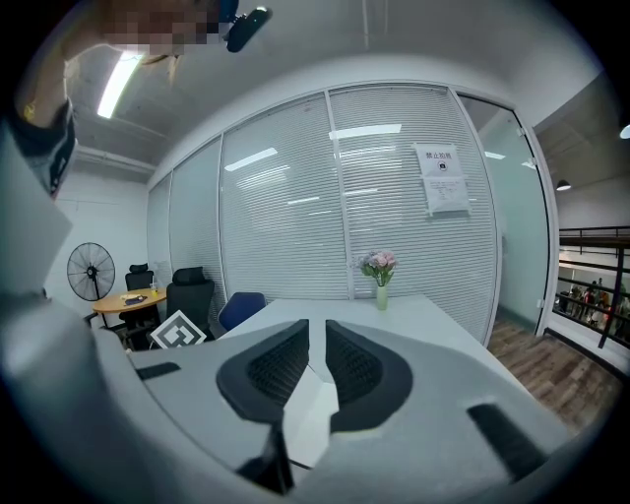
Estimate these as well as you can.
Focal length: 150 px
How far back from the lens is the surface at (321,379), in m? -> 0.329 m
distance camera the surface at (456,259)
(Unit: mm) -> 734 mm
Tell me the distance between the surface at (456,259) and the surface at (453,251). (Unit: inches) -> 2.2 in
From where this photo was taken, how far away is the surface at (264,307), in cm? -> 92.4 cm
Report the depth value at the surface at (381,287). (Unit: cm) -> 70.6 cm
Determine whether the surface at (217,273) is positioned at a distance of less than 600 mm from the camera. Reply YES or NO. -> NO
